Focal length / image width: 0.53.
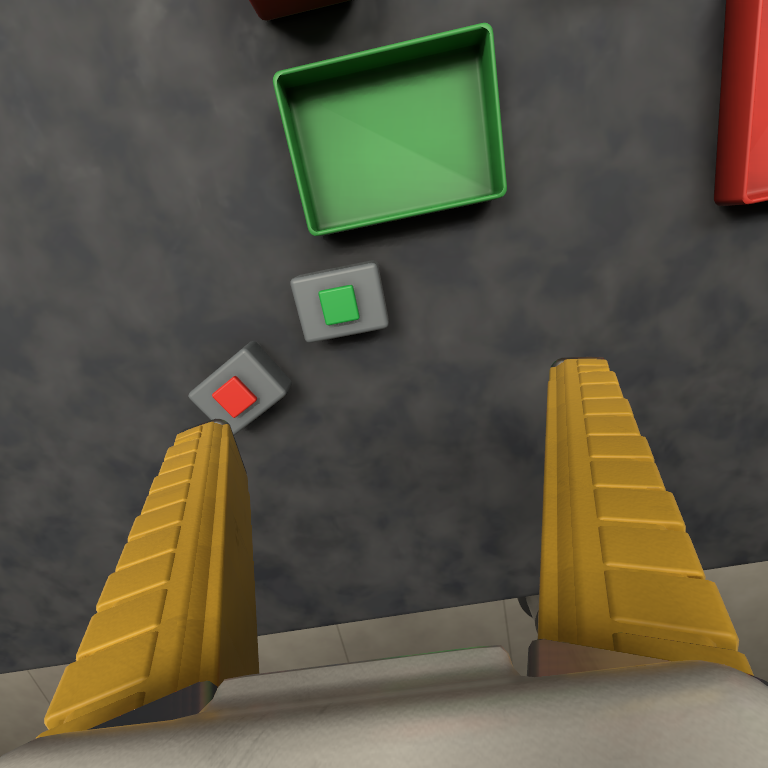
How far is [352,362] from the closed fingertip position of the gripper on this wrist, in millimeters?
201

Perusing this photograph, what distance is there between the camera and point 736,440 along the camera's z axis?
38.9cm

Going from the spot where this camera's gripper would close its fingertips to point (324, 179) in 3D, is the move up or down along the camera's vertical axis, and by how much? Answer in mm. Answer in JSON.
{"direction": "up", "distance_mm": 164}

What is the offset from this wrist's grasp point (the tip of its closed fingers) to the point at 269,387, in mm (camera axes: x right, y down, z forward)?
(-94, -12, 172)

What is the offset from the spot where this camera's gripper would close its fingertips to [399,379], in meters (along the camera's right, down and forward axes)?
(0.011, -0.019, 0.201)

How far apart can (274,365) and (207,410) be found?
0.06 m

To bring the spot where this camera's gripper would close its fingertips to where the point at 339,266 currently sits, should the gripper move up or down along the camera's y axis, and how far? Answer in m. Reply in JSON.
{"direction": "up", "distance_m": 0.108}

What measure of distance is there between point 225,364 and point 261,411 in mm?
47

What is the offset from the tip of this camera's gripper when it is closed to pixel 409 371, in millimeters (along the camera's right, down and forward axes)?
(19, -25, 199)

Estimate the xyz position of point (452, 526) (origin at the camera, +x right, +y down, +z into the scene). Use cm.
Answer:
(6.8, 14.1, 42.1)

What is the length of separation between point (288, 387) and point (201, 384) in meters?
0.07

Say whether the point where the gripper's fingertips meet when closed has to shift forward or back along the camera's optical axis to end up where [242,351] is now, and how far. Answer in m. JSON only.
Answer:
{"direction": "forward", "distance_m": 0.162}

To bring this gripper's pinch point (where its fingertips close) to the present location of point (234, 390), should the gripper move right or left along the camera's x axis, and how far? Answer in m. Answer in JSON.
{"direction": "left", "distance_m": 0.120}

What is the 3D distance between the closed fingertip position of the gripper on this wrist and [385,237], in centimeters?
20.6

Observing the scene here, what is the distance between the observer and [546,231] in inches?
12.91

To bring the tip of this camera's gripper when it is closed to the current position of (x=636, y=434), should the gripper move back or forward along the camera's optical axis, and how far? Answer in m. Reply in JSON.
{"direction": "back", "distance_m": 0.069}

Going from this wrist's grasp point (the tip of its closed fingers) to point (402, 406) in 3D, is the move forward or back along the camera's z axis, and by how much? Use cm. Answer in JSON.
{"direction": "forward", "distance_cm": 21.0}

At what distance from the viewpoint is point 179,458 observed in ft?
0.44

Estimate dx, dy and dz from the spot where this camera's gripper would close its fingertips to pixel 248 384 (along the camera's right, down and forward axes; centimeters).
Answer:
(-11.0, -1.4, 17.1)

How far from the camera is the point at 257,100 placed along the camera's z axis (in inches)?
11.76
